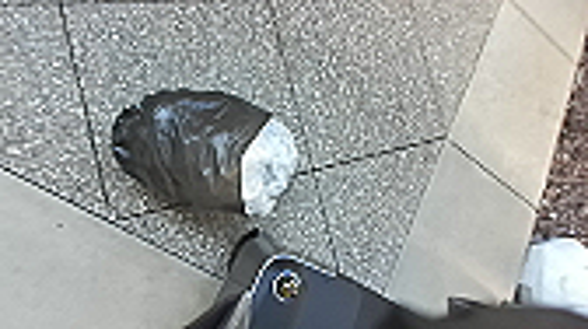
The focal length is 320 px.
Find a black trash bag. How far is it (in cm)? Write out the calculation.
Location: (183, 138)
Endpoints: (170, 200), (199, 91)
Apparent span = sqrt((199 - 170)^2 + (200 - 91)^2) = 113 px
Actual span ≈ 25.3 cm
Depth = focal length * actual span / apparent span = 320 * 25.3 / 113 = 71.6 cm
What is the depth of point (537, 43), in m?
1.642
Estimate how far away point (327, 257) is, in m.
1.007
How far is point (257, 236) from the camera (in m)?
0.799
